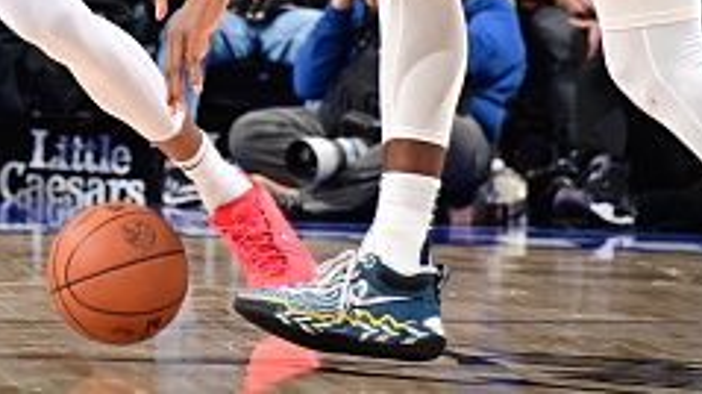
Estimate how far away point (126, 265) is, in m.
8.61
